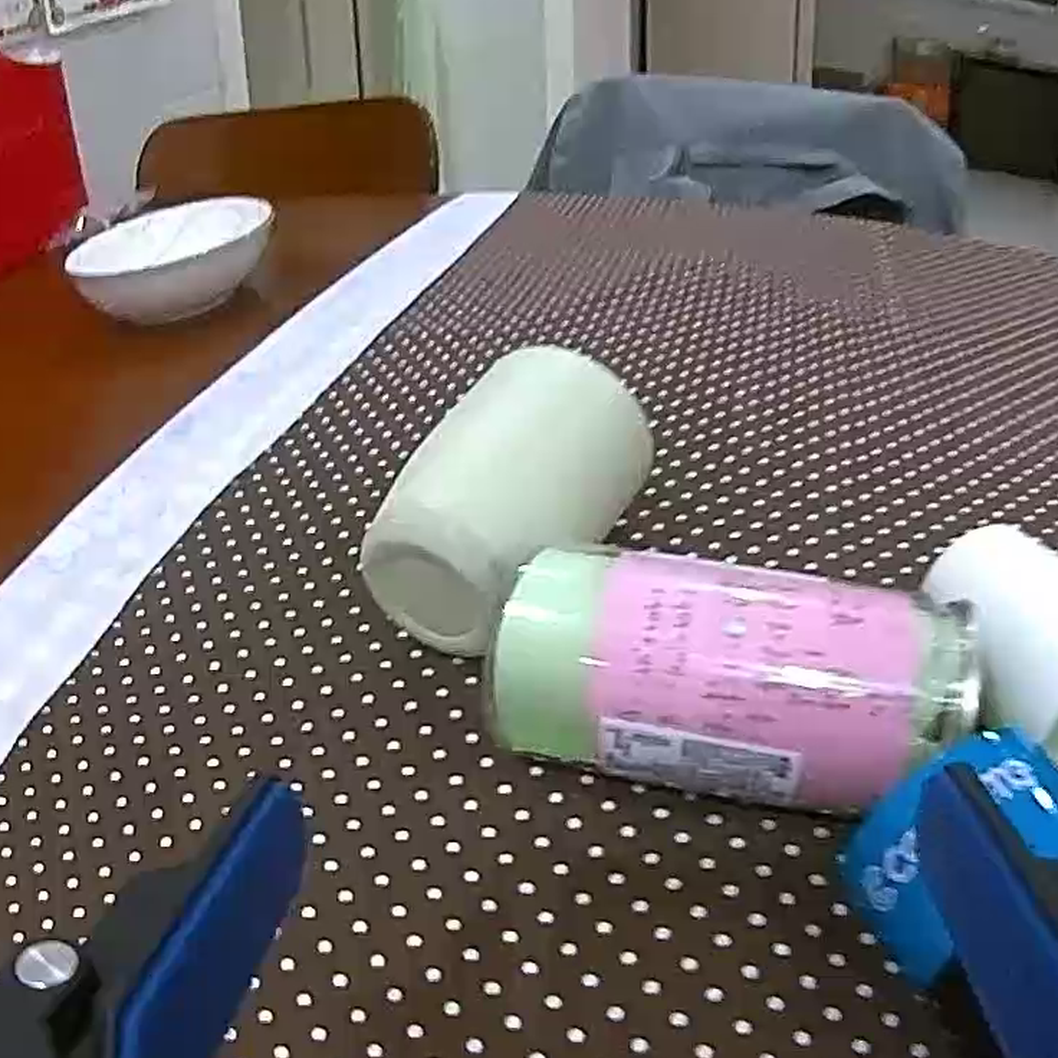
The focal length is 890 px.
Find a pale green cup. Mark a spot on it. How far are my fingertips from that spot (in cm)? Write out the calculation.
Where the fingertips would meet: at (600, 772), depth: about 13.1 cm
Pale green cup: at (513, 490), depth: about 29.4 cm
Forward = object depth - fingertip depth = 29.4 - 13.1 = 16.3 cm
Right of the fingertips: about -2.9 cm
Down from the fingertips: about -5.1 cm
Distance = sqrt(forward^2 + right^2 + down^2) = sqrt(16.3^2 + (-2.9)^2 + (-5.1)^2) = 17.3 cm
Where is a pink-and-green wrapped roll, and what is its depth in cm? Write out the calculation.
Pixel: (729, 684)
Edges: (493, 637), (971, 724)
Span in the image = sqrt((971 - 493)^2 + (724 - 637)^2) = 486 px
Real span: about 13.2 cm
Depth = focal length * real span / span in the image = 890 * 13.2 / 486 = 24.2 cm
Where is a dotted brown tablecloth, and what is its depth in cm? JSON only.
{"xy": [600, 1022], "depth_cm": 20.5}
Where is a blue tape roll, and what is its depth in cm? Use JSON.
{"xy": [891, 883], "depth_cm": 19.7}
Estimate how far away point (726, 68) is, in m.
3.513
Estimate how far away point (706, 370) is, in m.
0.499
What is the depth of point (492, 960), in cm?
21.9
